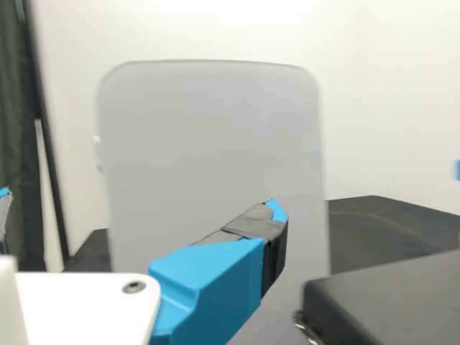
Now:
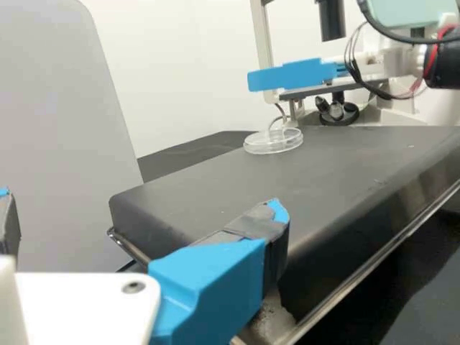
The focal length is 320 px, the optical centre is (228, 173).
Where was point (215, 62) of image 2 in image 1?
[382, 123]
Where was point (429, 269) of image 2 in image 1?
out of view
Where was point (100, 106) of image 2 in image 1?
[310, 181]
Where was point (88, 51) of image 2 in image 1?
[312, 125]
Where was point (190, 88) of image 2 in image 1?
[347, 146]
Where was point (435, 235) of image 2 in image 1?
out of view
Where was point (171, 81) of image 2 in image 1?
[330, 137]
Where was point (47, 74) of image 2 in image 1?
[275, 146]
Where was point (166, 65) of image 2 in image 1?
[328, 120]
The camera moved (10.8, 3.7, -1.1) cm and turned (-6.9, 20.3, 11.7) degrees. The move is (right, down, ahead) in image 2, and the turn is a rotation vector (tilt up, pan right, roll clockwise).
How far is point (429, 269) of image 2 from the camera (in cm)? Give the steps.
Match in image 1: out of view, so can't triangulate
Depth ~ 28.3 cm
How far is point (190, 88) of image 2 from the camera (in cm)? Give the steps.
Match in image 1: (347, 146)
Lens distortion: small
Corrected for the turn = (347, 146) rotated by (6.9, -20.3, -11.7) degrees = (219, 98)
Parallax in x = 219 - 190 = 29 px
Pixels from centre = 219 - 228 = -9 px
Depth = (focal length * move right - pixels from centre * move ahead) / parallax = (320 * 10.8 - (-9) * (-1.1)) / 29 = (3456 - 9.9) / 29 = 3446.1 / 29 = 118.8 cm
